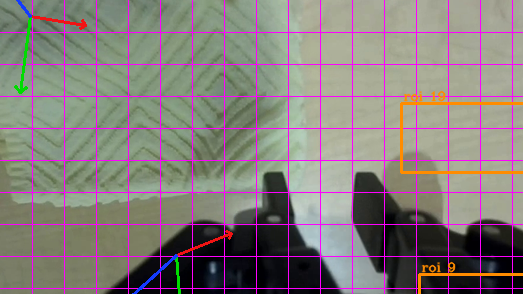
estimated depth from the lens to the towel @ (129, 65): 0.27 m
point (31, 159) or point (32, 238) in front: point (31, 159)
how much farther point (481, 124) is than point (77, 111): 0.05 m
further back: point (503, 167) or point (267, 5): point (503, 167)
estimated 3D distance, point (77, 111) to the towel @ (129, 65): 0.05 m
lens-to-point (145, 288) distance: 0.10 m
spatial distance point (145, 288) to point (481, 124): 0.30 m
